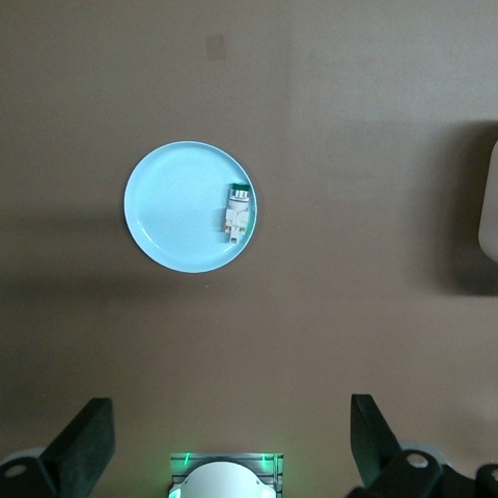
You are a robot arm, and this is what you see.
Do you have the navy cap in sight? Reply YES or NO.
NO.
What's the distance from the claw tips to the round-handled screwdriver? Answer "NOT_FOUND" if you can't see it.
NOT_FOUND
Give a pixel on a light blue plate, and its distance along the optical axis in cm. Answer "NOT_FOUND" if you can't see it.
(169, 208), 57.5 cm
